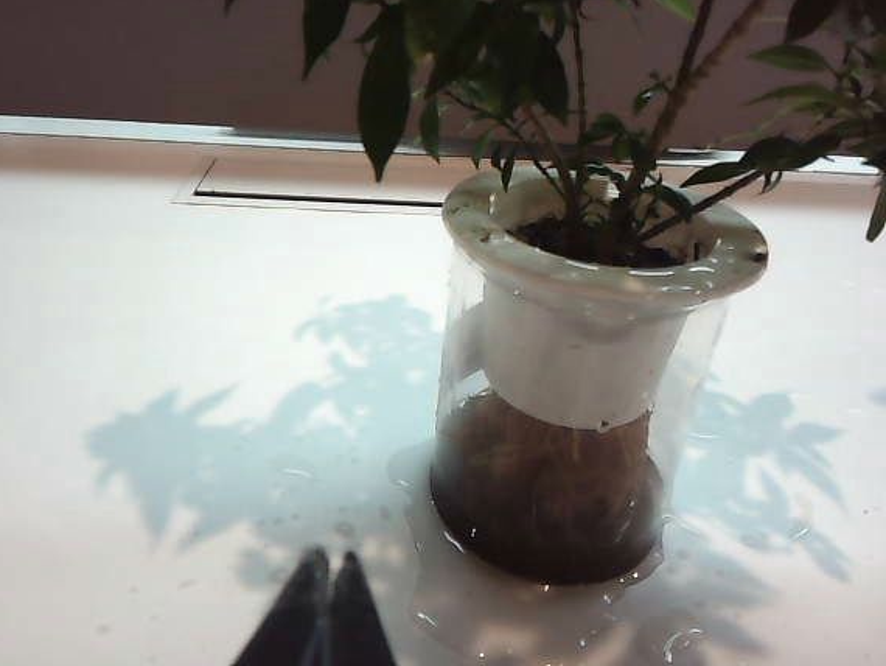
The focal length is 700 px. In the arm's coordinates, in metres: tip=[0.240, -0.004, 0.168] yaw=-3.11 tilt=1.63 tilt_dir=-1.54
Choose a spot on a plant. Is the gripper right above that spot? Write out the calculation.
Plant: pixel (574, 372)
Going straight down, the gripper lands: below the image
Error right in the image: about 0.068 m
Error up in the image: about 0.137 m
Image right, in the arm's axes = (cos(yaw), sin(yaw)) = (cos(-3.11), sin(-3.11)) = (-1.000, -0.032)
Image up, in the arm's axes = (-sin(yaw), cos(yaw)) = (0.032, -1.000)
Move = error right * image right + error up * image up = 0.068 * (-1.000, -0.032) + 0.137 * (0.032, -1.000) = (-0.064, -0.139) m
Goal = tip + move = (0.240, -0.004) + (-0.064, -0.139) = (0.176, -0.143) m
Length of the move = sqrt((-0.064)^2 + (-0.139)^2) = 0.153 m
Lined up (within 0.02 m)? 0.153 >= 0.02, so no
